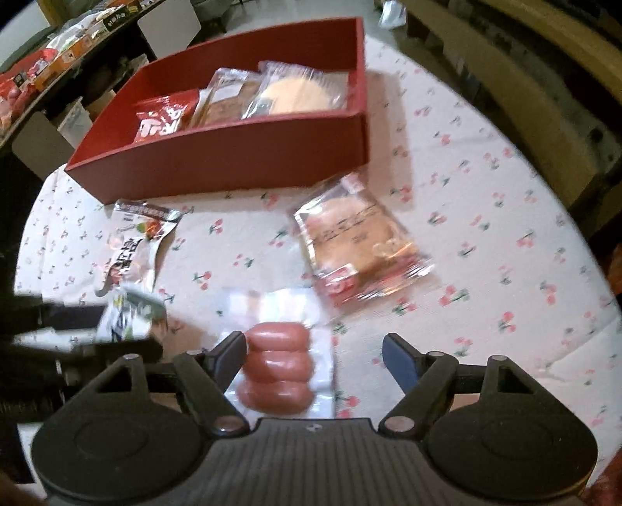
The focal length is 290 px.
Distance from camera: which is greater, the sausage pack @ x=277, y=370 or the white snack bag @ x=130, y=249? the white snack bag
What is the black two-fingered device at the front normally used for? It is used for gripping and picking up objects.
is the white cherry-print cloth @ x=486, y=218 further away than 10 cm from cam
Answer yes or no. yes
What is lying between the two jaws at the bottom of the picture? It is a clear pack of small pink sausages.
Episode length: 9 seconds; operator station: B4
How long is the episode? 9 seconds
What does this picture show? A black gripper is over a table with a cherry-print cover, where packaged snacks lie in and around a reddish-brown box.
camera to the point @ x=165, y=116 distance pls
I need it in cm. 23.2 cm
